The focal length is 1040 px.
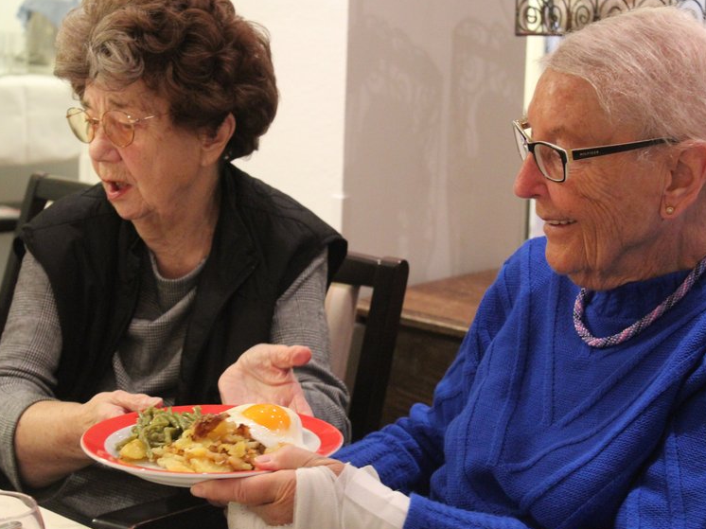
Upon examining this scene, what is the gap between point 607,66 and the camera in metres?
1.31

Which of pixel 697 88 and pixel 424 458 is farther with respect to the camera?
pixel 424 458

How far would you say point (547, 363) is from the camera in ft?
4.81

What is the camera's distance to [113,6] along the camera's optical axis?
1786 millimetres

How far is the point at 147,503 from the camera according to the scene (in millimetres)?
1476

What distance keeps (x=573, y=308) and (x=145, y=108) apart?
0.80m

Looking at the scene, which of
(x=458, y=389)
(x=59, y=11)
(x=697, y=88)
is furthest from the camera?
(x=59, y=11)

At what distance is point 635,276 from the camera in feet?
4.52

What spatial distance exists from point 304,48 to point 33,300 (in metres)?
1.20

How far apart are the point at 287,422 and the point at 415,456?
290 mm

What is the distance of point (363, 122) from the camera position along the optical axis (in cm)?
277

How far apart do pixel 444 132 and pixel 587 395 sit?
1.77 metres

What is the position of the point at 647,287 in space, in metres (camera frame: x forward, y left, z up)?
(1.37, -0.39, -0.03)

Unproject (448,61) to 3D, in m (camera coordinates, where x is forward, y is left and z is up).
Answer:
(3.01, -0.28, 0.59)

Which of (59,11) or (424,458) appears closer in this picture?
(424,458)

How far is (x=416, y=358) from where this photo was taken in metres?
2.69

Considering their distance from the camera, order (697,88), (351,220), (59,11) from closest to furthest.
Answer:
1. (697,88)
2. (351,220)
3. (59,11)

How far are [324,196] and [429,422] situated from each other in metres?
1.21

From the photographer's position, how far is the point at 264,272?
1.84m

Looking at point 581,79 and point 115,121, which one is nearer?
point 581,79

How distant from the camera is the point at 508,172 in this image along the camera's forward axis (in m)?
3.36

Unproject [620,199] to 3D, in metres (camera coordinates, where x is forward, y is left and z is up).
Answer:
(1.32, -0.34, 0.08)

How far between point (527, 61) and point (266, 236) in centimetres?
194
